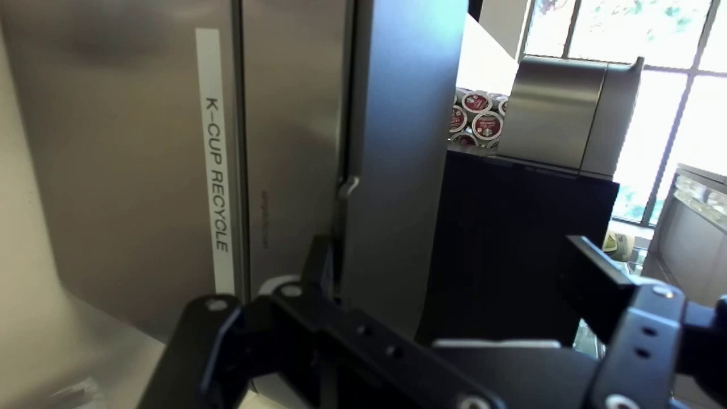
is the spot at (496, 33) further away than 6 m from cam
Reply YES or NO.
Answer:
NO.
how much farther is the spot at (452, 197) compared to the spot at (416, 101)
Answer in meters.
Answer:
0.24
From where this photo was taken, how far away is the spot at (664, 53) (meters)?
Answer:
3.15
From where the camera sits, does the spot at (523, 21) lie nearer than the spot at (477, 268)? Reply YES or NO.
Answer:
NO.
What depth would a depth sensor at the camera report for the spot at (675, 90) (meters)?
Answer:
3.17
